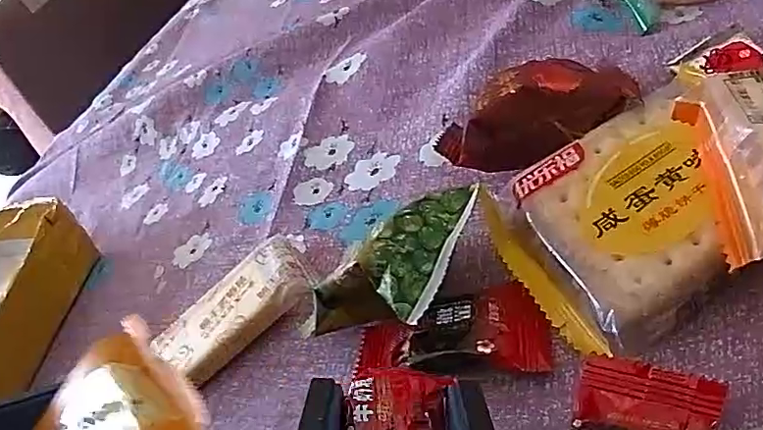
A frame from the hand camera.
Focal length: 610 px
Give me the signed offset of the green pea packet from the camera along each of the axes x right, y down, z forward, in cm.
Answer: [-0.1, 1.1, 17.8]
